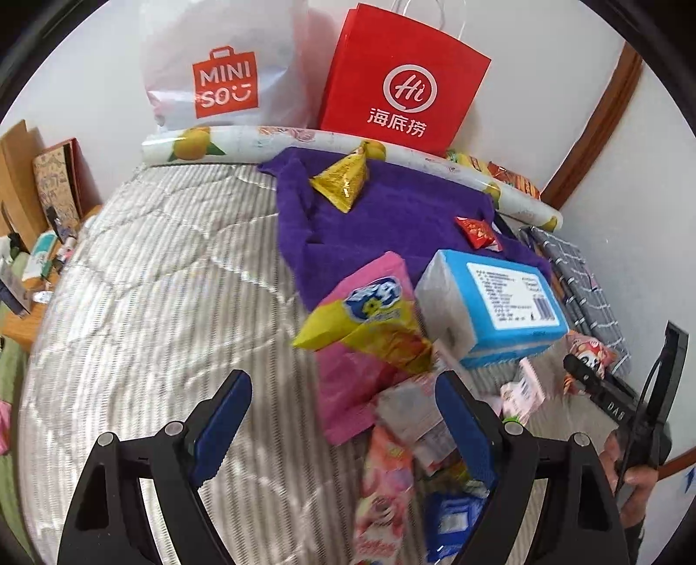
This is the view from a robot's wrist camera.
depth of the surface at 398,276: 0.174 meters
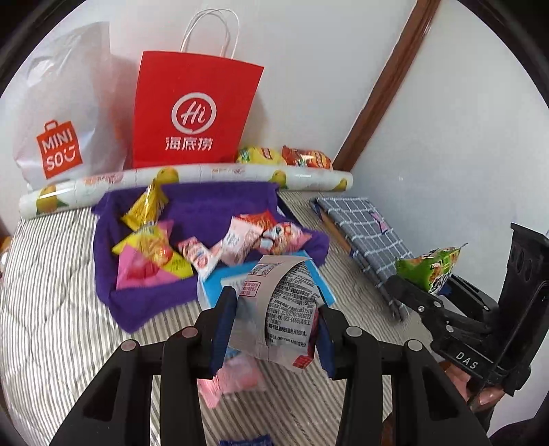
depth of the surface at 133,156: 0.319 meters
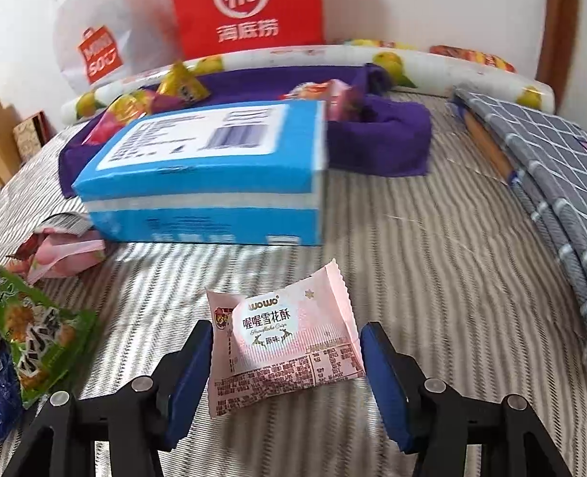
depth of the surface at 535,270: 0.142 meters
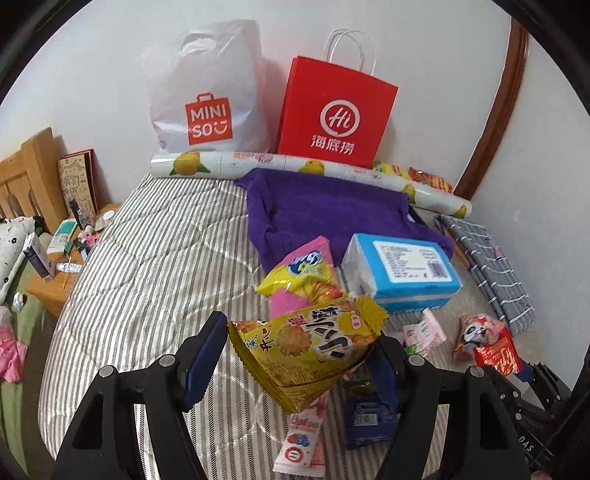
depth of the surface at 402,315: 0.262 meters
